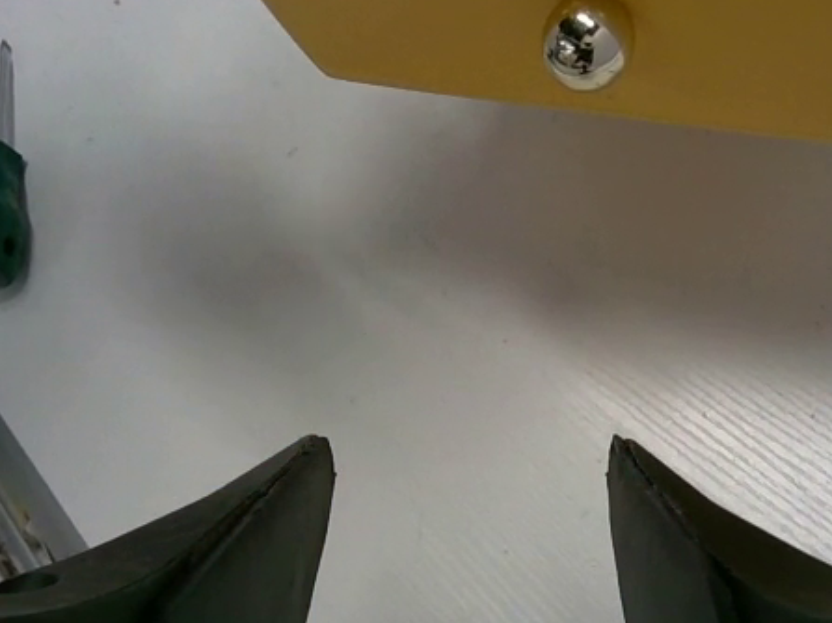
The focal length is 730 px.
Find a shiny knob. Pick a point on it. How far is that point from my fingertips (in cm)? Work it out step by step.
Where the fingertips would meet: at (468, 455), depth ≈ 14.9 cm
Shiny knob: at (587, 36), depth ≈ 17.2 cm
Forward = object depth − fingertip depth = 17.2 − 14.9 = 2.3 cm
Right of the fingertips ≈ 2.7 cm
Down from the fingertips ≈ -9.6 cm
Straight-line distance = √(forward² + right² + down²) = √(2.3² + 2.7² + (-9.6)²) = 10.2 cm
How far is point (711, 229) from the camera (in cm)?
29.8
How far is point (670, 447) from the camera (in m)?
0.275
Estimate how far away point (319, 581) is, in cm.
29.8
